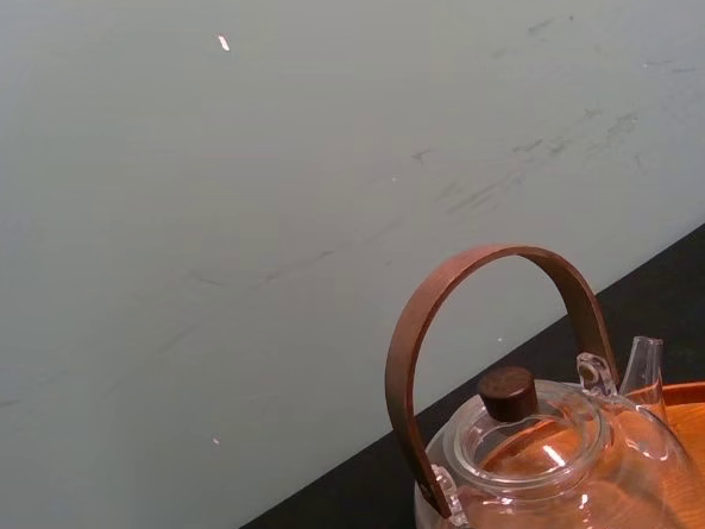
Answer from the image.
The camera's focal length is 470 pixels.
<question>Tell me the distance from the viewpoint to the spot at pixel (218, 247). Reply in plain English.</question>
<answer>It's about 371 millimeters away.</answer>
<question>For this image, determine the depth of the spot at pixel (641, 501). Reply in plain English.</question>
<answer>Approximately 173 millimeters.</answer>
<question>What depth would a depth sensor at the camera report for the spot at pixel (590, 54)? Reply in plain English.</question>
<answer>About 434 millimeters from the camera.</answer>
